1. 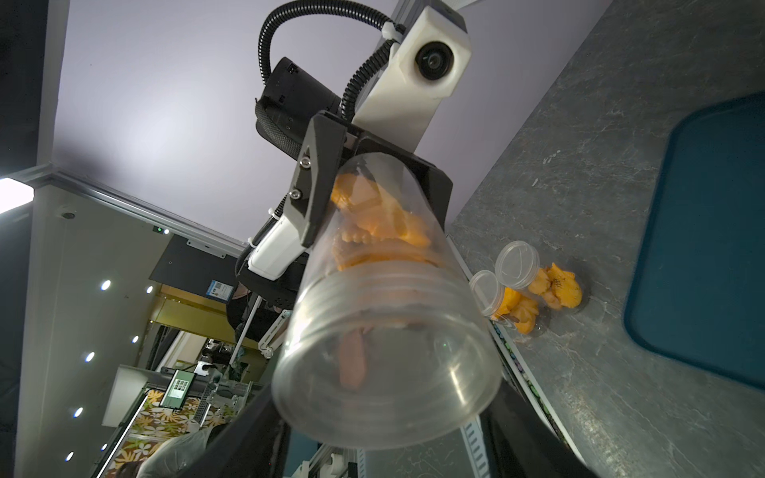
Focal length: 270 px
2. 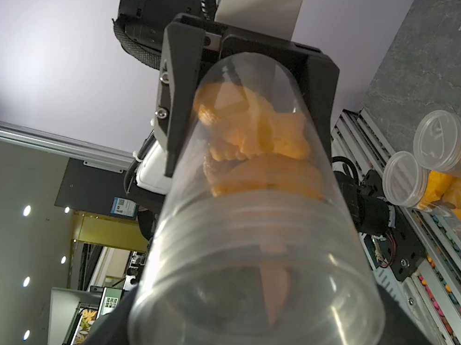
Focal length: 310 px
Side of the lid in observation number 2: right.
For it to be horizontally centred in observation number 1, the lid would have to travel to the left.
